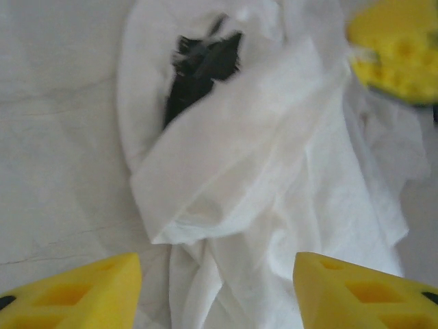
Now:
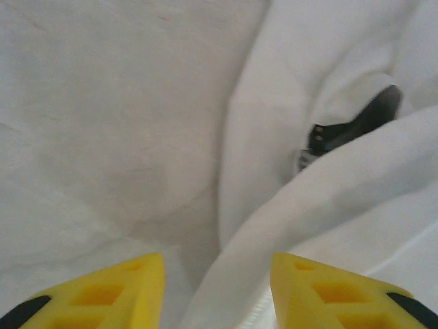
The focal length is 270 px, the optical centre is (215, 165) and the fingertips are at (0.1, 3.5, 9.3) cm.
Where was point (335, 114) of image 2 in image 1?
[194, 32]
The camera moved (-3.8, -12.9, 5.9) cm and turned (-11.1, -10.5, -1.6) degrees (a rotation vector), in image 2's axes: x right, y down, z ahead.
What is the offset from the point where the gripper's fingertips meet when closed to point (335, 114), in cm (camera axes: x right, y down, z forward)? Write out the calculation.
Match in image 1: (194, 32)
Lens distortion: small
With the camera's turn undone = (194, 32) rotated by (11.1, 10.5, 1.6) degrees = (249, -42)
Disparity in y = -42 - 114 = -156 px
Pixels from centre = -42 - 165 = -207 px
Depth = (focal length · move down - pixels from centre · move ahead) / disparity = (270 · (-12.9) - (-207) · 5.9) / (-156) = (-3483 - (-1221.3)) / (-156) = -2261.7 / (-156) = 14.5 cm
Right of the camera = (x - centre x) · depth / focal length = (335 - 215) · 14.5 / 270 = 6.4 cm
Down from the camera = (y - centre y) · depth / focal length = (114 - 165) · 14.5 / 270 = -2.7 cm
Offset = (right, down, depth) - fingertips = (6.4, -2.7, 14.5) - (0.1, 3.5, 9.3) = (6.3, -6.2, 5.2) cm
Between the fingers? no
